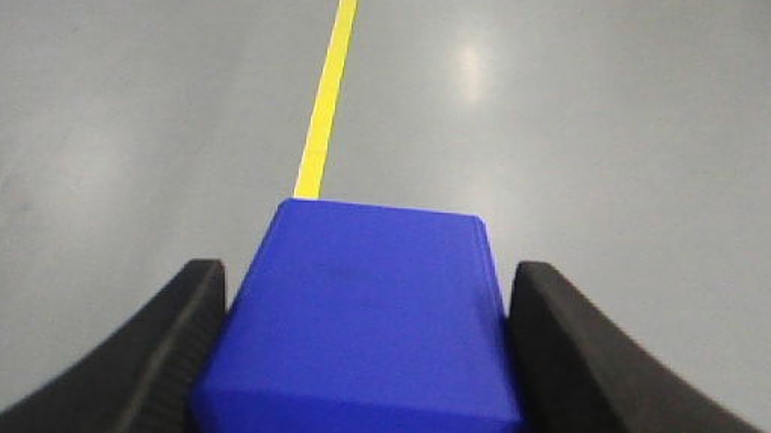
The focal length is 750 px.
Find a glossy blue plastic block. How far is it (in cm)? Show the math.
Position in the image: (353, 394)
Edges: (213, 358), (507, 358)
Apparent size = 507 − 213 = 294 px
Real size ≈ 4.2 cm
Depth = focal length × real size / apparent size = 750 × 4.2 / 294 = 10.7 cm
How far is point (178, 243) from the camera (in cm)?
151.0
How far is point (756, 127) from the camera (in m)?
2.008
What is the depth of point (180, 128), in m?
1.823
